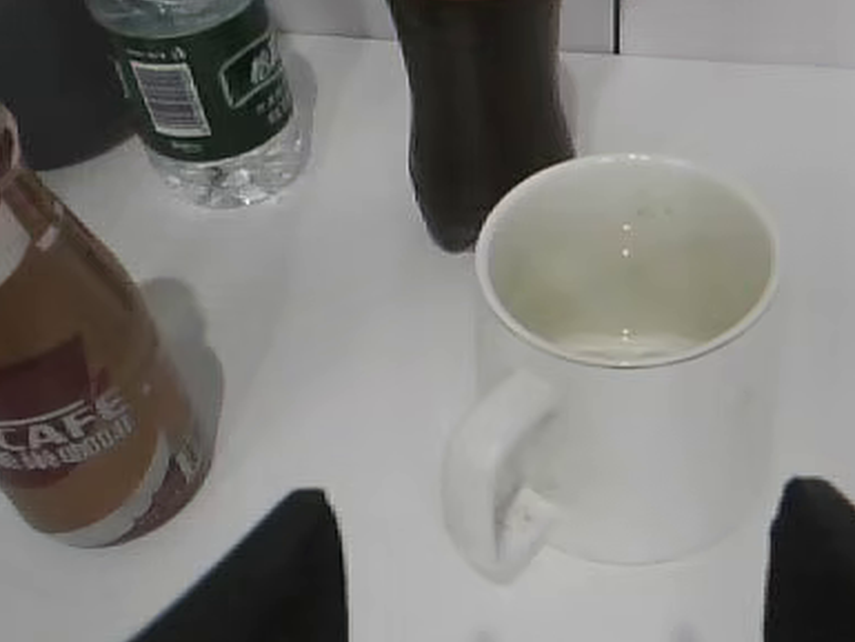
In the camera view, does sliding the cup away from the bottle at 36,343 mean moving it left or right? right
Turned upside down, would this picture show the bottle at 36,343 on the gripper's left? no
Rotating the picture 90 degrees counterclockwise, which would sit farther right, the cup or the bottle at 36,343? the cup
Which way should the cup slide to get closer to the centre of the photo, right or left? left
